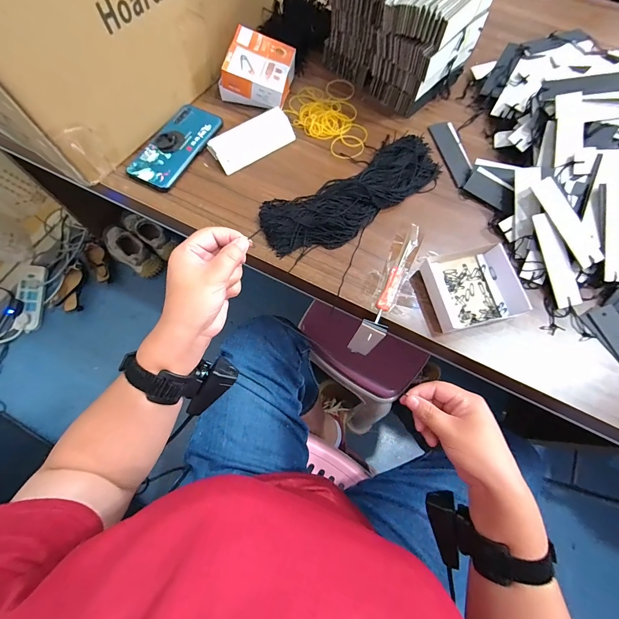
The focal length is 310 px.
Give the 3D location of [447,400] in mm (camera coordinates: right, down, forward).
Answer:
(149, 99, 335)

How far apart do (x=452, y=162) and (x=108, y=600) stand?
596 mm

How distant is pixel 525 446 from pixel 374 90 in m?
1.20

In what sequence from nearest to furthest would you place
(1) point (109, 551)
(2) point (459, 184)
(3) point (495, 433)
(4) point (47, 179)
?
(1) point (109, 551) → (3) point (495, 433) → (2) point (459, 184) → (4) point (47, 179)

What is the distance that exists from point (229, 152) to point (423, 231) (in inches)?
12.14

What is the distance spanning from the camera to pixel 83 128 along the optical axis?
1.294 feet

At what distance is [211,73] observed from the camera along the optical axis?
515mm

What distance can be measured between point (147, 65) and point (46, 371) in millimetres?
1146

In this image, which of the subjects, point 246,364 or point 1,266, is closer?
point 246,364

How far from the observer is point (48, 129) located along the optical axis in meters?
0.37

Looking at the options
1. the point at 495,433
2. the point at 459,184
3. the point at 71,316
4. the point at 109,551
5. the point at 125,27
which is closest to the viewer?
the point at 109,551

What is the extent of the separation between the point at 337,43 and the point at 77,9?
36.4cm

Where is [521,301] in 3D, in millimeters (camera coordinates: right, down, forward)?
(264, -10, 384)

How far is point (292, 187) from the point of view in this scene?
46.9 centimetres

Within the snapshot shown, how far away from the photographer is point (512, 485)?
0.29 m

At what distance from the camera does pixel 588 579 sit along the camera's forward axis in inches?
36.88

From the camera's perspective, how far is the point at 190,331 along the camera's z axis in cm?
29.2

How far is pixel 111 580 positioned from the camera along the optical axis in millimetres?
172

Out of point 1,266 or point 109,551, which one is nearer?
point 109,551

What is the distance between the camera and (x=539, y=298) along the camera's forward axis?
1.366 ft

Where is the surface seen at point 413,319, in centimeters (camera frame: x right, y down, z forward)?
(13.4, 1.3, 40.0)

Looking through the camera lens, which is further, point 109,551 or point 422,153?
point 422,153

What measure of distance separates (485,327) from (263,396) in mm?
346
